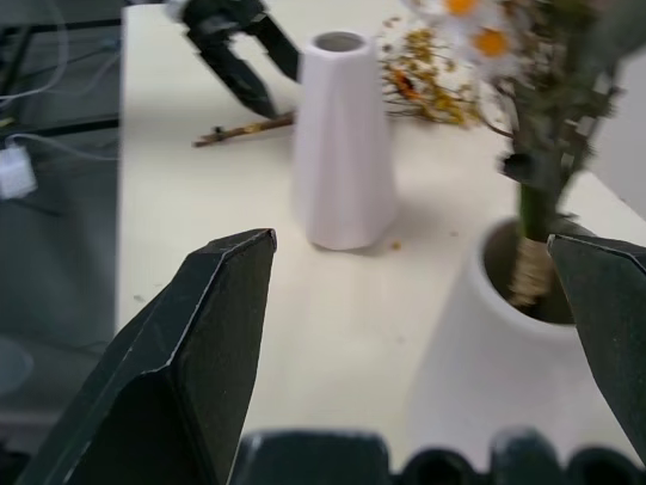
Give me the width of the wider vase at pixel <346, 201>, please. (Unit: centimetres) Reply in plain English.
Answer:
The wider vase at pixel <346, 201>: about 6.1 cm.
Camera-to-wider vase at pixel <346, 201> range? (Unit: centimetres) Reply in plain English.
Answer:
Around 31.5 cm.
